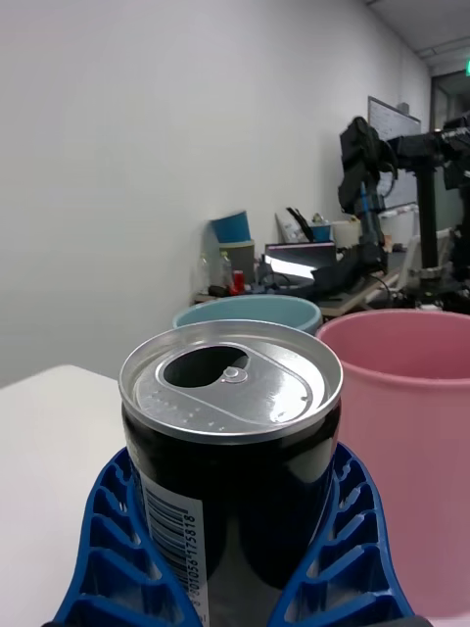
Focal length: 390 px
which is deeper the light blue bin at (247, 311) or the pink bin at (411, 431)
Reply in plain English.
Comparing the pink bin at (411, 431) and the light blue bin at (247, 311), the more distant object is the light blue bin.

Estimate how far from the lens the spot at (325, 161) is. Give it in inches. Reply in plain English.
The z-distance from the camera to the spot at (325, 161) is 120.7 in.

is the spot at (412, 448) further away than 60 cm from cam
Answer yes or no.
No

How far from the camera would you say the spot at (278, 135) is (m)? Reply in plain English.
The camera is separated from the spot at (278, 135) by 2.483 m.

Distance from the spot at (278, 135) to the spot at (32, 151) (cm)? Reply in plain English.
In the real scene, the spot at (32, 151) and the spot at (278, 135) are separated by 166.2 cm, point to point.

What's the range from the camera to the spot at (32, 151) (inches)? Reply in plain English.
Looking through the camera, the spot at (32, 151) is about 50.7 in away.

